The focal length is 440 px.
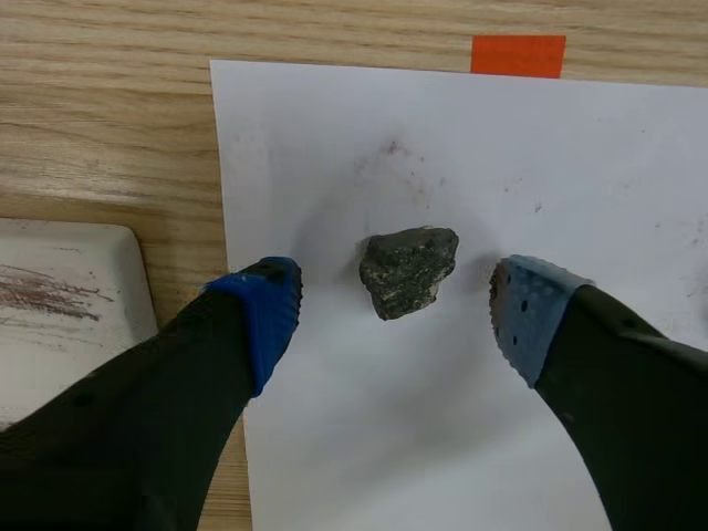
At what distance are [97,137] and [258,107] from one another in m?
0.04

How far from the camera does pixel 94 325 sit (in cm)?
11.6

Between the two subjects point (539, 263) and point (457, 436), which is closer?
point (539, 263)

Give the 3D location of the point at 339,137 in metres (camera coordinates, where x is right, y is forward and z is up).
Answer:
(-0.005, 0.104, 0.033)

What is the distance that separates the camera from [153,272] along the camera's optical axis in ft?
0.40

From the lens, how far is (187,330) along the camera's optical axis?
0.09m

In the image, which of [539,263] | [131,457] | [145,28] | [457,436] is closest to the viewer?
[131,457]

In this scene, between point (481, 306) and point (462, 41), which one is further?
point (481, 306)

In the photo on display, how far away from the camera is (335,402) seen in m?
0.14

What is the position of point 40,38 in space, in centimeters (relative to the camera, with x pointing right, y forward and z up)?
(-7.0, 9.5, 5.2)

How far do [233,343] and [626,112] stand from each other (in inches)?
4.13

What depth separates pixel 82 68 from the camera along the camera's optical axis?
0.322 feet

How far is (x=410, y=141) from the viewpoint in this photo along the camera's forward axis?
10.5 centimetres

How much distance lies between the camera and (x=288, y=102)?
10.1 centimetres

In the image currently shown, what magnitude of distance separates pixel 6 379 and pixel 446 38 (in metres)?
0.15

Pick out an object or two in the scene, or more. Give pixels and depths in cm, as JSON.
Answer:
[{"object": "white paper", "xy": [499, 441], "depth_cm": 15.4}]

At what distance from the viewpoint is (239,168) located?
108mm

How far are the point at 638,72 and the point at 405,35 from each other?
53 millimetres
